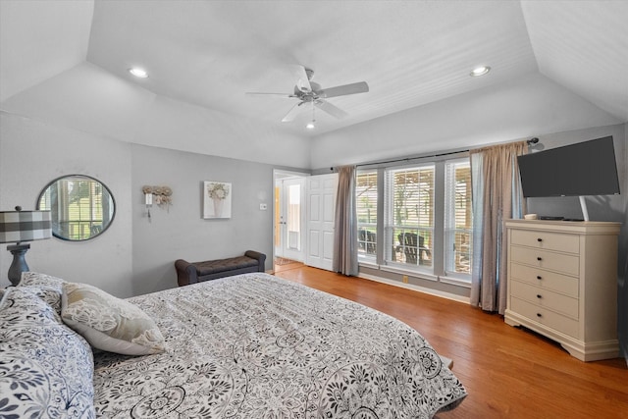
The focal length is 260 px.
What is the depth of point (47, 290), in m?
1.351
